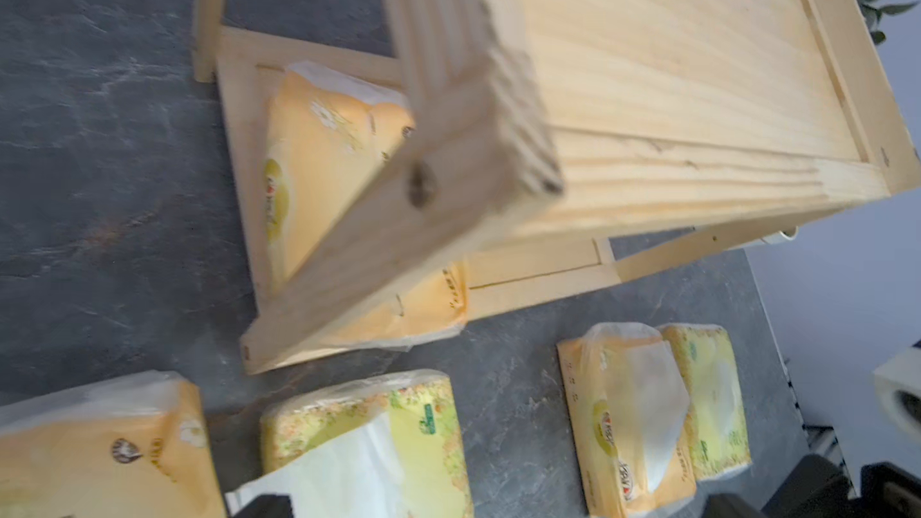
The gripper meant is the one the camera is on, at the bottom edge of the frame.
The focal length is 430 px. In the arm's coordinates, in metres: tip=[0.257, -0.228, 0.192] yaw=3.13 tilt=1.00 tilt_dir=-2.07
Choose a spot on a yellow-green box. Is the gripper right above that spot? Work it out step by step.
Yellow-green box: at (712, 398)
Where the gripper would land: (319, 484)
Gap right in the picture ≈ 0.340 m
Gap up in the picture ≈ 0.054 m
Picture right, in the arm's axes = (cos(yaw), sin(yaw)) = (cos(3.13), sin(3.13)) = (-1.000, 0.012)
Picture up, in the arm's axes = (-sin(yaw), cos(yaw)) = (-0.012, -1.000)
Move = gap right × picture right + gap up × picture up = 0.340 × (-1.000, 0.012) + 0.054 × (-0.012, -1.000) = (-0.341, -0.050) m
Goal = tip + move = (0.257, -0.228) + (-0.341, -0.050) = (-0.084, -0.278) m
Length of the move = √((-0.341)² + (-0.050)²) = 0.345 m
Lined up (within 0.02 m)? 0.345 ≥ 0.02, so no
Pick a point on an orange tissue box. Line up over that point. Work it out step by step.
Orange tissue box: at (320, 172)
Where the gripper would land: (319, 484)
Gap right in the picture ≈ -0.023 m
Gap up in the picture ≈ 0.134 m
Picture right, in the arm's axes = (cos(yaw), sin(yaw)) = (cos(3.13), sin(3.13)) = (-1.000, 0.012)
Picture up, in the arm's axes = (-sin(yaw), cos(yaw)) = (-0.012, -1.000)
Move = gap right × picture right + gap up × picture up = -0.023 × (-1.000, 0.012) + 0.134 × (-0.012, -1.000) = (0.021, -0.134) m
Goal = tip + move = (0.257, -0.228) + (0.021, -0.134) = (0.278, -0.362) m
Length of the move = √(0.021² + (-0.134)²) = 0.136 m
Already lined up (within 0.02 m)? 0.136 ≥ 0.02, so no
